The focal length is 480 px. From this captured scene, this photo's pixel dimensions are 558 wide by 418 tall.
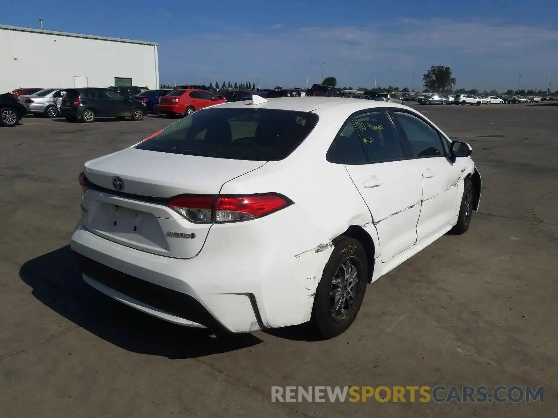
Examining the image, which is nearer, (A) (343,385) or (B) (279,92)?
(A) (343,385)

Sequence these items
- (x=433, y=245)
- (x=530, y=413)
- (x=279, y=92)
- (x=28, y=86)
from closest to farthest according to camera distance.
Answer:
1. (x=530, y=413)
2. (x=433, y=245)
3. (x=279, y=92)
4. (x=28, y=86)

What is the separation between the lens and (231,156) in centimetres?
318

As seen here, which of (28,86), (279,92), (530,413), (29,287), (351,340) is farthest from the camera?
(28,86)

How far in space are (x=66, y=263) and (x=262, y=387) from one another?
8.97 ft

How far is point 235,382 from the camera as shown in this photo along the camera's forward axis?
9.55 ft

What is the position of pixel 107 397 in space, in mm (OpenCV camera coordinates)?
(-993, 1090, 2766)

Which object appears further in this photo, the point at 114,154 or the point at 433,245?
the point at 433,245

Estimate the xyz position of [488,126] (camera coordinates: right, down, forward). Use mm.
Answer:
(9429, -3698, 21531)

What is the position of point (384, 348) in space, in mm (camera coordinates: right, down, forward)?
(728, 961, 3299)

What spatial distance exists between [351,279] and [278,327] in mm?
772

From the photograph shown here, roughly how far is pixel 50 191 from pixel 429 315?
6.35 meters

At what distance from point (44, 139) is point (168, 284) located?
45.0ft

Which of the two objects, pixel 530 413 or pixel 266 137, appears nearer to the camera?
pixel 530 413

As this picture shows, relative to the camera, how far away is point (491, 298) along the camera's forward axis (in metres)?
4.07

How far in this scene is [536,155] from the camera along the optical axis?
12117mm

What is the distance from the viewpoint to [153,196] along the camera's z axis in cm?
285

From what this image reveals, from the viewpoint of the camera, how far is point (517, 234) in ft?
18.9

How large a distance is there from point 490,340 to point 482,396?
67cm

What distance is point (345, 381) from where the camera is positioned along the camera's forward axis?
2.93 m

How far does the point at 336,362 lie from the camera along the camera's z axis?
3127 millimetres

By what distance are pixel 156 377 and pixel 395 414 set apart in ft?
4.72

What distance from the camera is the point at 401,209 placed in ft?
12.9
